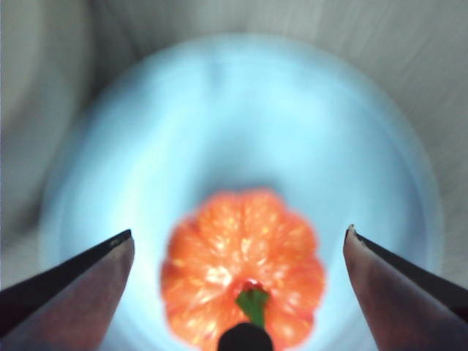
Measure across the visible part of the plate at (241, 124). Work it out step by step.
True size ≈ 22.4 cm
Opposite edges: (46, 192), (438, 192)
Size in pixels = 438 - 46 = 392 px
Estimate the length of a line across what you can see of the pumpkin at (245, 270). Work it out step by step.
True size ≈ 7.0 cm
Opposite edges: (161, 270), (324, 270)
Size in pixels = 324 - 161 = 163 px
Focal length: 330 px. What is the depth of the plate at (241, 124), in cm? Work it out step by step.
Distance = focal length * true size / size in pixels = 330 * 22.4 / 392 = 18.9 cm
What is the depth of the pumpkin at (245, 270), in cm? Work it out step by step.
Distance = focal length * true size / size in pixels = 330 * 7.0 / 163 = 14.2 cm
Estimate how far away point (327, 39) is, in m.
0.202
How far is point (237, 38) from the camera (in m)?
0.200
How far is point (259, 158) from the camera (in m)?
0.196
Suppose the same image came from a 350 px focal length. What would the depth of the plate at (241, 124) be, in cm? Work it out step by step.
Distance = focal length * true size / size in pixels = 350 * 22.4 / 392 = 20.0 cm
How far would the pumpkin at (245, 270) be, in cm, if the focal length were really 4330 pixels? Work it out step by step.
Distance = focal length * true size / size in pixels = 4330 * 7.0 / 163 = 186.0 cm
